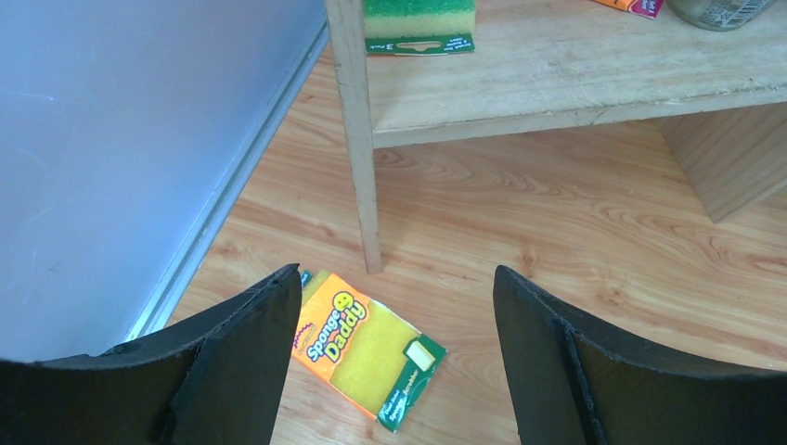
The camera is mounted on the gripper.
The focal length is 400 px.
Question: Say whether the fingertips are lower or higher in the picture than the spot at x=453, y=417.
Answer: In the picture, the fingertips appear higher than the spot at x=453, y=417.

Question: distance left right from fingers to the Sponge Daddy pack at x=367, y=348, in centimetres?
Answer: 2.5 centimetres left, more or less.

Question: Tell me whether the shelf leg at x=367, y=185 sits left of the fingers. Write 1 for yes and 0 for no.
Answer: 1

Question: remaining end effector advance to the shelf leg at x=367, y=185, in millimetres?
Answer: 105 millimetres from the fingertips.

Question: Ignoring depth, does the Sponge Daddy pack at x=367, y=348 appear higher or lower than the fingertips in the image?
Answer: In the image, the Sponge Daddy pack at x=367, y=348 appears lower than the fingertips.

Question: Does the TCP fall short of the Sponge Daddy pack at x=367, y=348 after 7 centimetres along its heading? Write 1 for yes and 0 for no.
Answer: 0

